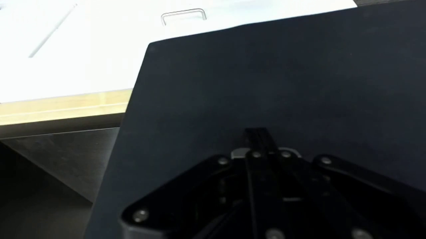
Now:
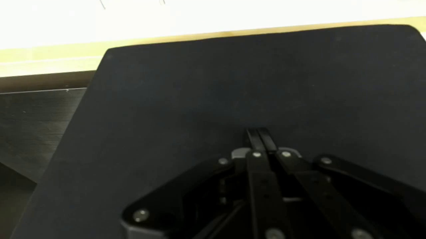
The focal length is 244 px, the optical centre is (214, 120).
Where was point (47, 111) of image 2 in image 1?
[114, 142]
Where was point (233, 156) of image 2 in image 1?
on the gripper
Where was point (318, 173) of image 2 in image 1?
on the gripper
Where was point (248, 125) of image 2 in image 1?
moved
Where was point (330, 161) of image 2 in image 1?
on the gripper
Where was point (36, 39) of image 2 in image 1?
[104, 86]
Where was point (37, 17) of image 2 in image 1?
[100, 66]
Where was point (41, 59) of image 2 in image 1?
[112, 103]
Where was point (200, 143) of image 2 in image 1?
moved
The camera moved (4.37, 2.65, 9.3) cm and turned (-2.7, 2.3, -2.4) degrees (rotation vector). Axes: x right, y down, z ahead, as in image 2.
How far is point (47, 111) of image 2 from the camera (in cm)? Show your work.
Same point in image 1: (114, 142)
Lens distortion: small
Without the rotation = (114, 142) rotated by (2.7, -2.3, 2.4) degrees = (102, 126)
Disparity in x = 102 - 47 = 55 px
Pixels from centre = 102 - 214 = -112 px
Depth = (focal length * move right - pixels from centre * move ahead) / disparity = (244 * 4.37 - (-112) * 9.3) / 55 = (1066.28 - (-1041.6)) / 55 = 2107.88 / 55 = 38.3 cm
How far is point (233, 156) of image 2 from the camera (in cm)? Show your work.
Same point in image 1: it moves with the camera, so can't triangulate
Depth by eye ≈ 13.5 cm
